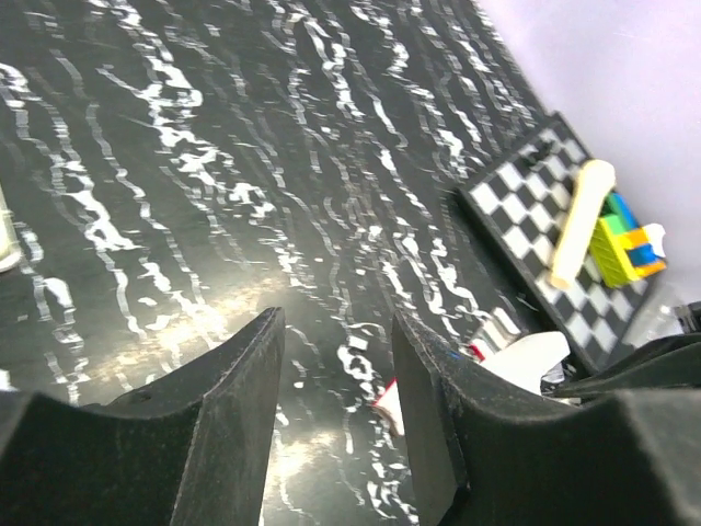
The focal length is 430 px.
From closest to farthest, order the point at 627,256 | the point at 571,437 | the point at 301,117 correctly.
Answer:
the point at 571,437, the point at 301,117, the point at 627,256

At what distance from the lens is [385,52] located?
23.27 inches

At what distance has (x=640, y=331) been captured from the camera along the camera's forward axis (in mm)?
661

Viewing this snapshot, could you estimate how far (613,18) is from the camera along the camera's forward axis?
637 millimetres

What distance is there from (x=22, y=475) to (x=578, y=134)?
86.5cm

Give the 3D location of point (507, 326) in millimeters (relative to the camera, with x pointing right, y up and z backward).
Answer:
(203, -73, -525)

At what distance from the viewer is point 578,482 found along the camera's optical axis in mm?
39

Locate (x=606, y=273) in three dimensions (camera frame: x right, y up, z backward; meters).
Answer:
(0.382, -0.010, -0.616)

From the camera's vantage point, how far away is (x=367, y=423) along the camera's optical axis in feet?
1.349

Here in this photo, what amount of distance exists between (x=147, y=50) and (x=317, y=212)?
23.4 cm

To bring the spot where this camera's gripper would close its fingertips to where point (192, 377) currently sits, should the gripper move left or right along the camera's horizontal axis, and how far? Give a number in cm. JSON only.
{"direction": "left", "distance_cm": 2.8}

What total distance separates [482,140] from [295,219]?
34.1cm

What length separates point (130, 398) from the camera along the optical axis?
0.071 meters

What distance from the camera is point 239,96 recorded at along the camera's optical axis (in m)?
0.460

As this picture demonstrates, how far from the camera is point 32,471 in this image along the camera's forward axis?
33mm

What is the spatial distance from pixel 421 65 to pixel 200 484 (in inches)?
25.87

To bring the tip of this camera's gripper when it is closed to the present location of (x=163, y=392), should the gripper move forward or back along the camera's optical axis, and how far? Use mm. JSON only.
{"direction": "back", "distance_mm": 74}

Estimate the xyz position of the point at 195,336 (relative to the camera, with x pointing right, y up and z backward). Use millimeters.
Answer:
(-125, -60, -365)

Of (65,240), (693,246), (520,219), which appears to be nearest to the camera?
(65,240)

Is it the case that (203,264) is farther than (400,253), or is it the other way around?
(400,253)

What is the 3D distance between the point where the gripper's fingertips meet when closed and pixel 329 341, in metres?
0.276

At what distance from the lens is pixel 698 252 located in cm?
68.6

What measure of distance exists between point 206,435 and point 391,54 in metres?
0.628

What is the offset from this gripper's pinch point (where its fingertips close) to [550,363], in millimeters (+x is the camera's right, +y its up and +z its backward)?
(134, -43, -122)

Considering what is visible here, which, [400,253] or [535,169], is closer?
[400,253]

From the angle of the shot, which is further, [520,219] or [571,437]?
[520,219]

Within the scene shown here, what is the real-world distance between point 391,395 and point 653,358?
0.236 metres
